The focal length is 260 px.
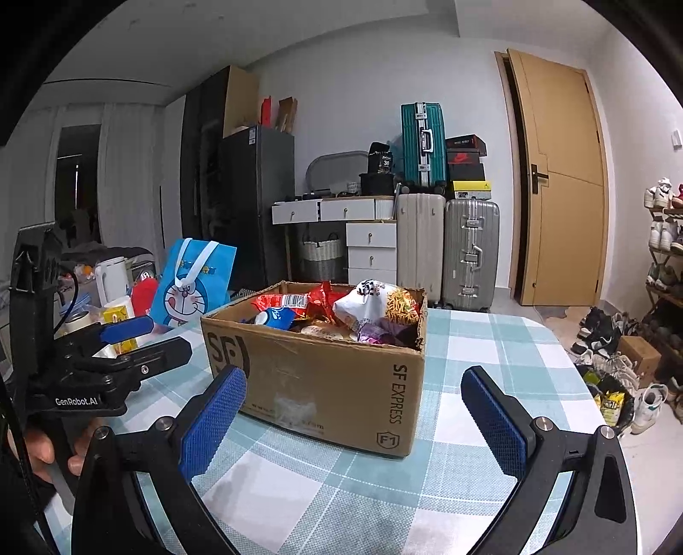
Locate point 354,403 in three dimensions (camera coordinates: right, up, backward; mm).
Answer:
(0, -83, -191)

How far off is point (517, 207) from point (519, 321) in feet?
7.602

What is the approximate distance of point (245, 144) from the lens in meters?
2.334

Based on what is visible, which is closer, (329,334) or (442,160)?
(329,334)

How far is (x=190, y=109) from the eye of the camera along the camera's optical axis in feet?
7.953

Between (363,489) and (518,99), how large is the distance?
3033 millimetres

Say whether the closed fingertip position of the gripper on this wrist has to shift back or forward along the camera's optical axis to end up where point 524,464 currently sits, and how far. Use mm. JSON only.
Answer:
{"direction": "back", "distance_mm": 78}

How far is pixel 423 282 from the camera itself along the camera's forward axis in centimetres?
200.3

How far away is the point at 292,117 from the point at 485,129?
7.348 feet

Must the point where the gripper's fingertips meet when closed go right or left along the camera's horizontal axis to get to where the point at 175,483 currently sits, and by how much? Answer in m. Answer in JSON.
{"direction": "left", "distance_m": 0.045}

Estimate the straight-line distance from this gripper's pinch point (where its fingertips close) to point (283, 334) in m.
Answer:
0.091

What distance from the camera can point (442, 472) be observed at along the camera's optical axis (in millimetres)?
184

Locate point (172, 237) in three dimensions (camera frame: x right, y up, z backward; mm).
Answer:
(-2461, 785, -2880)

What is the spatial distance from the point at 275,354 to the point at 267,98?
3.678m

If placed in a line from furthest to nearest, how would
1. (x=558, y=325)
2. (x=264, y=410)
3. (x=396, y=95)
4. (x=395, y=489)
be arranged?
(x=396, y=95)
(x=558, y=325)
(x=264, y=410)
(x=395, y=489)

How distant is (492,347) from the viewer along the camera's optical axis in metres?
0.390

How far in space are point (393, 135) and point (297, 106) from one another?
1347 millimetres

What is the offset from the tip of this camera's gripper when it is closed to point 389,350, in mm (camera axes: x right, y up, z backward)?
(23, -1, -45)

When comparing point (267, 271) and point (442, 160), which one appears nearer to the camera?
point (442, 160)

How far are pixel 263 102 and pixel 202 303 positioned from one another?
3258 millimetres

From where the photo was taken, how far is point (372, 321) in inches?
10.39

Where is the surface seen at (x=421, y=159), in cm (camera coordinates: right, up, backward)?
(52.3, 105.3, -178.4)

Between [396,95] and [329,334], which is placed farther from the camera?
[396,95]

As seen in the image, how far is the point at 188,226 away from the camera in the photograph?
115.21 inches

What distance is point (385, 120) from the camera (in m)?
2.329

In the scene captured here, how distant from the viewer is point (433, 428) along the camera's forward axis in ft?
0.786

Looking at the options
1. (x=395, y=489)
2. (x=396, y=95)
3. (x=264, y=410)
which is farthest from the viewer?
(x=396, y=95)
